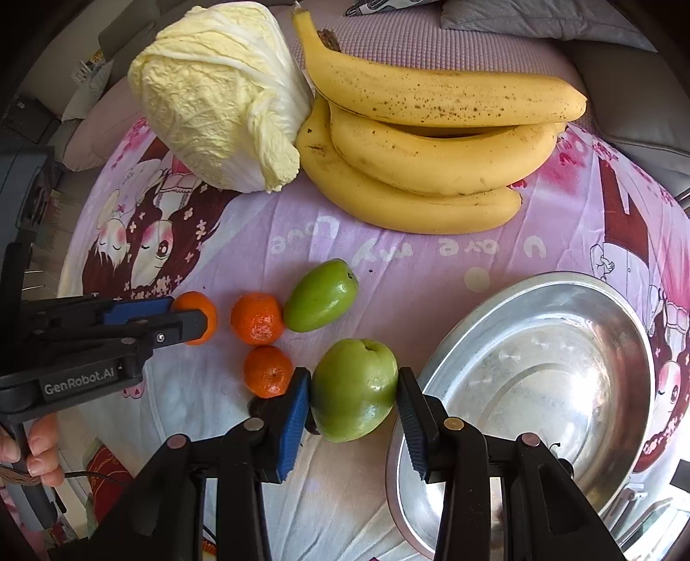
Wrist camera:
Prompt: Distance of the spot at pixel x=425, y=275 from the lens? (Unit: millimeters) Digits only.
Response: 187

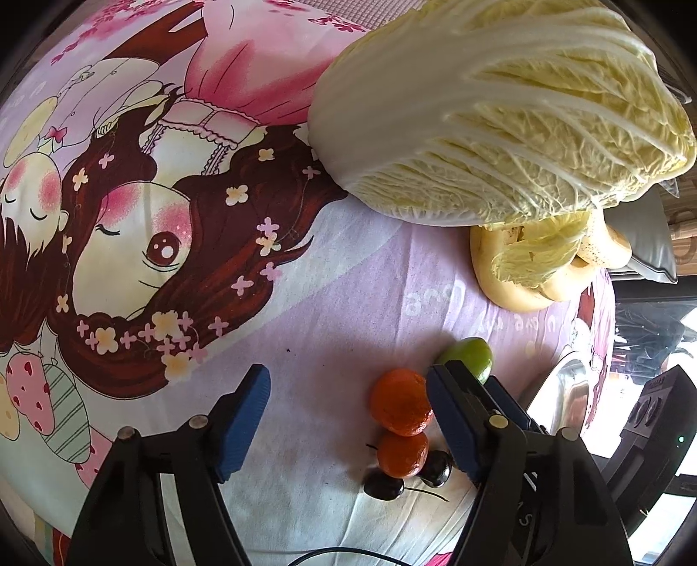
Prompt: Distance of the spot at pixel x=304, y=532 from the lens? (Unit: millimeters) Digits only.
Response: 167

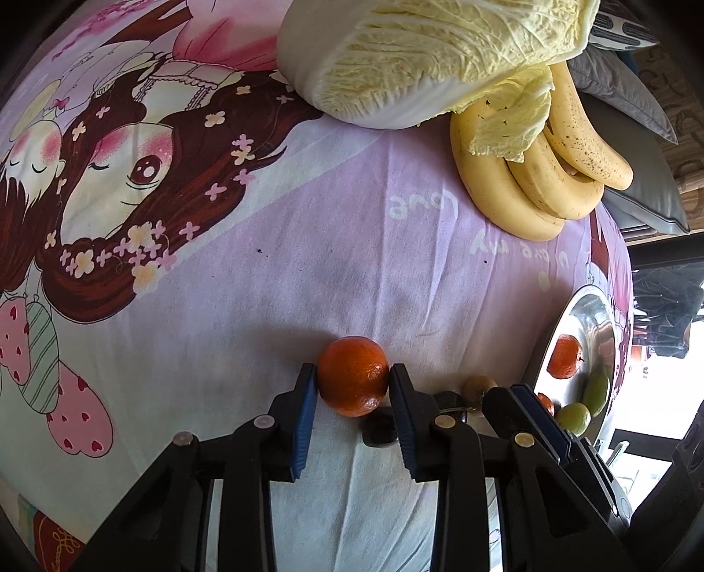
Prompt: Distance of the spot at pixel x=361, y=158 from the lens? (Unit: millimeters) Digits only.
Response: 174

